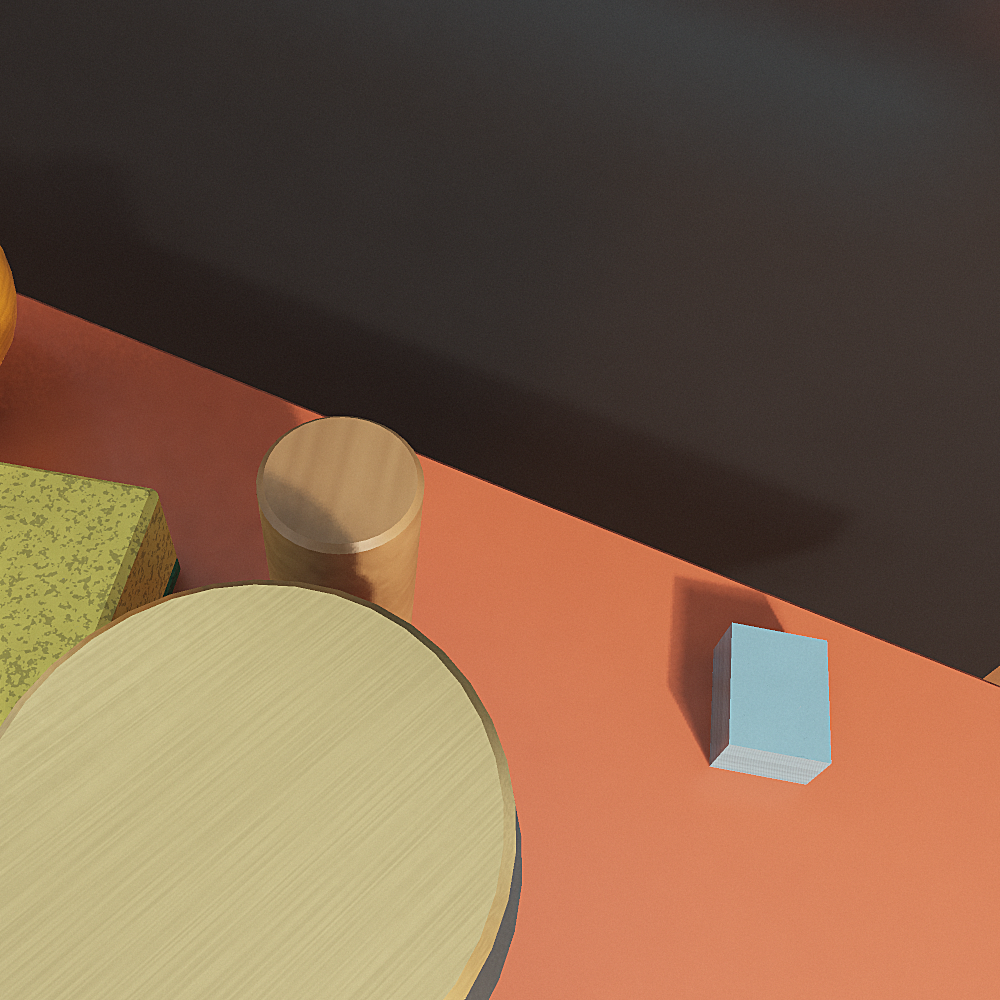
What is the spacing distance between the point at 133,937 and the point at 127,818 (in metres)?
0.015

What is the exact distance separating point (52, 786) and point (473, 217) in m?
0.383

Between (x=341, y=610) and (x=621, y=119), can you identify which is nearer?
(x=341, y=610)

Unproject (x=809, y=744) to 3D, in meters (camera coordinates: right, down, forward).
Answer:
(0.080, 0.063, 0.261)

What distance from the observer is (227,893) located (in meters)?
0.133

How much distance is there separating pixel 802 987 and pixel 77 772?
0.616 ft

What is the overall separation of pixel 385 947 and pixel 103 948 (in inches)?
1.40

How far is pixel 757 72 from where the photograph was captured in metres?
0.370

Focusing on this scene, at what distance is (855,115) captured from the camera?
369 mm

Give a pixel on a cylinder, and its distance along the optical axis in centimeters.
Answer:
[344, 510], 20.1 centimeters

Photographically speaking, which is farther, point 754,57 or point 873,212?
point 873,212

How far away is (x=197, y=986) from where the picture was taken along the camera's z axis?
0.415 ft

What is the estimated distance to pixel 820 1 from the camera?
34.3 cm

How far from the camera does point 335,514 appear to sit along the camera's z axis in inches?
7.88

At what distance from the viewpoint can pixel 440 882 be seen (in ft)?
0.448

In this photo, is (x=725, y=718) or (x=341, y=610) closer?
(x=341, y=610)

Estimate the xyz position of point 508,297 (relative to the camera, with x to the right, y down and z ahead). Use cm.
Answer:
(0.4, -10.2, 50.8)

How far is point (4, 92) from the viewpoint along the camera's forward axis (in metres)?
0.532
